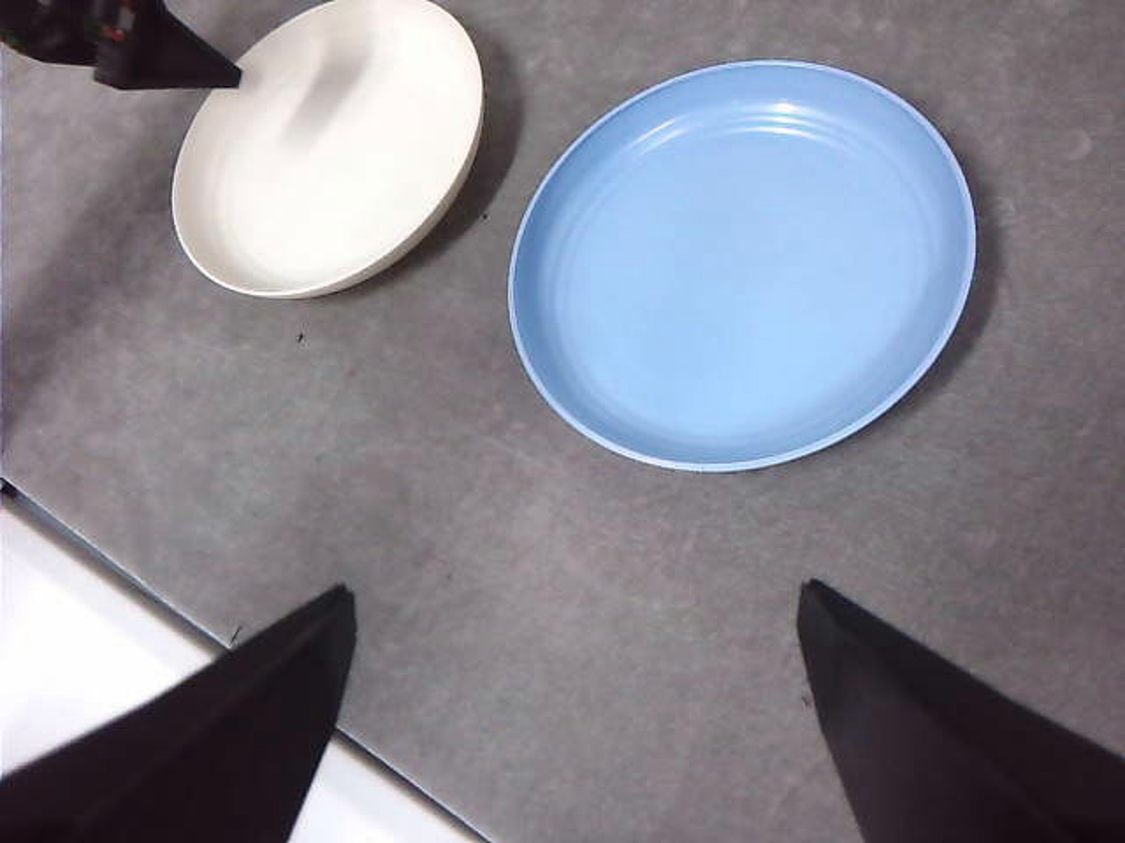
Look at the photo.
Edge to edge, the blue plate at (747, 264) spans one hundred ninety-eight millimetres.
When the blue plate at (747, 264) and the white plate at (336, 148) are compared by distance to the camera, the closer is the blue plate.
